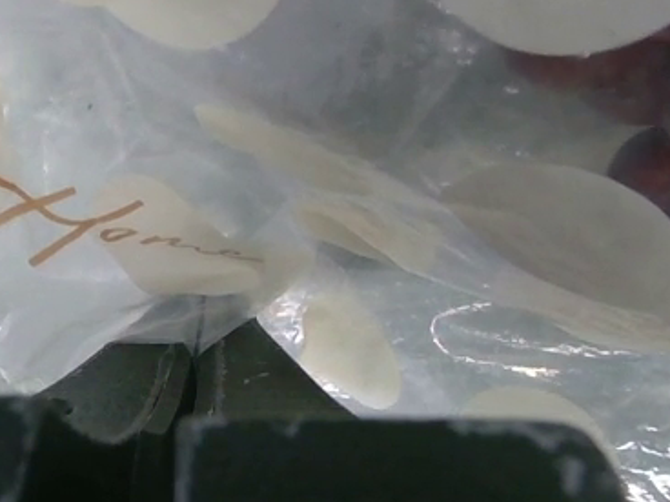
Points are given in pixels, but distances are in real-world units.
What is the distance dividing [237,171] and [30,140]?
48 millimetres

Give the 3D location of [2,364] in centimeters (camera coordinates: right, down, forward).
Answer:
(-10.2, 3.5, 21.0)

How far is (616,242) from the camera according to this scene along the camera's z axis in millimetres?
168

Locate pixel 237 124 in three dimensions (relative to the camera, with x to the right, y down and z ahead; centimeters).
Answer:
(-2.1, -2.8, 15.3)

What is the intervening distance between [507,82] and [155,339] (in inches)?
3.42

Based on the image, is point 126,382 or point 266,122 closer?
point 126,382

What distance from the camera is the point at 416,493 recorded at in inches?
1.29

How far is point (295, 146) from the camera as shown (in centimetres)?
15.6

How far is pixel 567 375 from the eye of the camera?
0.205 metres

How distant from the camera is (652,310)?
18.2cm

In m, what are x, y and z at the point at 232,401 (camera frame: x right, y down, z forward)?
(-0.012, 0.017, 0.080)

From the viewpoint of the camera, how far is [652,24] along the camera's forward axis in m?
0.133

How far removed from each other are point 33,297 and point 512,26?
137 mm

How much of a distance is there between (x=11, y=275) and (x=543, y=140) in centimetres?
13.5

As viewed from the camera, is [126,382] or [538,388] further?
[538,388]

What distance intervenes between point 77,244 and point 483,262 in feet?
0.320

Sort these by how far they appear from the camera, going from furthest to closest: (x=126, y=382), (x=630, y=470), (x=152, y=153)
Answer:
(x=630, y=470) → (x=152, y=153) → (x=126, y=382)

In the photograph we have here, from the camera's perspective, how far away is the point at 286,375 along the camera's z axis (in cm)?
8.9

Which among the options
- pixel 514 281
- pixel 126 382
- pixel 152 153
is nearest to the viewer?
pixel 126 382

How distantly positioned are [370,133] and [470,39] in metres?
0.029

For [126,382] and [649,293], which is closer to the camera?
[126,382]

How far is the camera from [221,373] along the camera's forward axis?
88 millimetres

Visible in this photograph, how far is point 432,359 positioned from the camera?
20.0 cm
